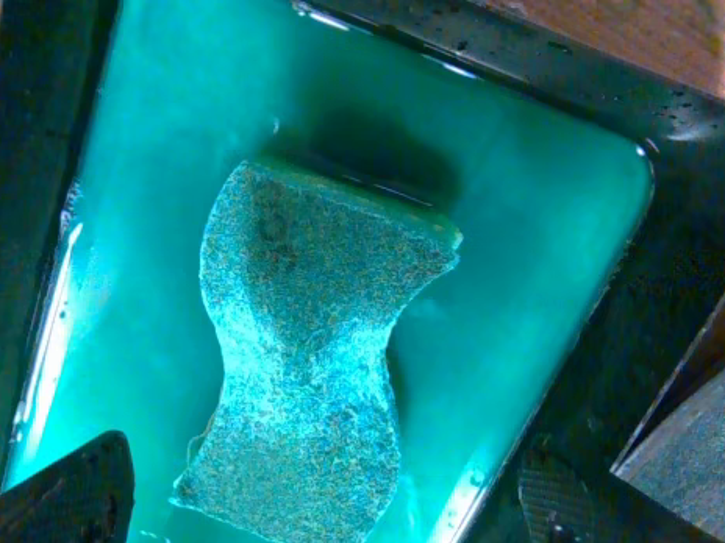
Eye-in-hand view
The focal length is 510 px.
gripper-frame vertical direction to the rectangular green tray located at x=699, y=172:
up
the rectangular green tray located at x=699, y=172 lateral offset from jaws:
0.102m right
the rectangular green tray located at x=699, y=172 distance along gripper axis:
0.066m
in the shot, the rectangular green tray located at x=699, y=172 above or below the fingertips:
above
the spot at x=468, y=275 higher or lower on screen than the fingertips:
higher
